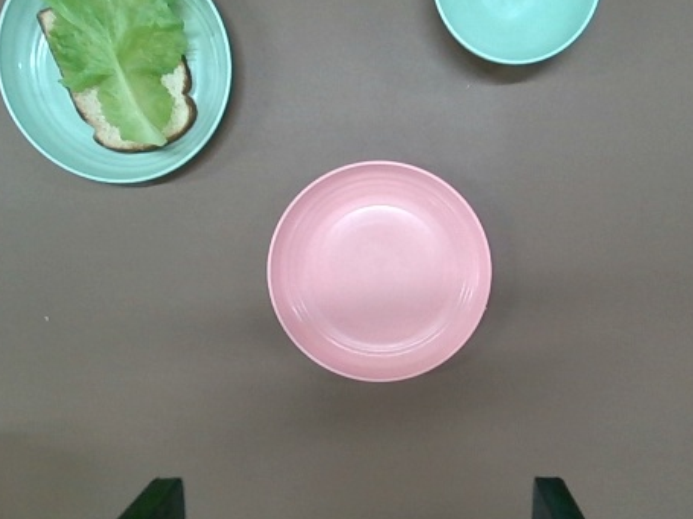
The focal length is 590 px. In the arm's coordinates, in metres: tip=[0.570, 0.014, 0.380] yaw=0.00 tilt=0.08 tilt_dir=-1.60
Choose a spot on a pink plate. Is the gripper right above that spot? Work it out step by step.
Pink plate: at (381, 254)
Going straight down, the gripper lands at: (387, 267)
Gap right in the image ≈ -0.006 m
Gap up in the image ≈ 0.011 m
Image right, in the arm's axes = (cos(yaw), sin(yaw)) = (cos(0.00), sin(0.00)) = (1.000, 0.000)
Image up, in the arm's axes = (-sin(yaw), cos(yaw)) = (0.000, 1.000)
Move = gap right × image right + gap up × image up = -0.006 × (1.000, 0.000) + 0.011 × (0.000, 1.000) = (-0.006, 0.011) m
New position = tip + move = (0.570, 0.014) + (-0.006, 0.011) = (0.564, 0.025) m
Distance to move = √((-0.006)² + 0.011²) = 0.013 m
Lined up (within 0.02 m)? 0.013 < 0.02, so yes
